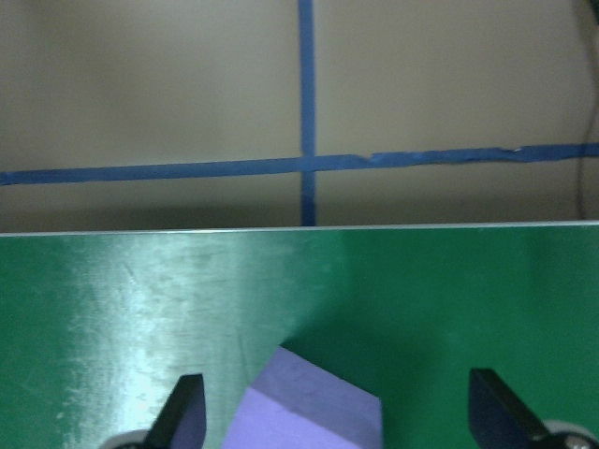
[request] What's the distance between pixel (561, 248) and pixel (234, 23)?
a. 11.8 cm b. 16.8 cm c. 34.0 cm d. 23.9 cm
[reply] d. 23.9 cm
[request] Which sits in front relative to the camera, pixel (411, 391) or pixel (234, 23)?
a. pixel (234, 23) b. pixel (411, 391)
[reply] b. pixel (411, 391)
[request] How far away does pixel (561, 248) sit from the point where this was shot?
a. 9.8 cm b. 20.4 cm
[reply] b. 20.4 cm
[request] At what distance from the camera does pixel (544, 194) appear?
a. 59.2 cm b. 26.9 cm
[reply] b. 26.9 cm
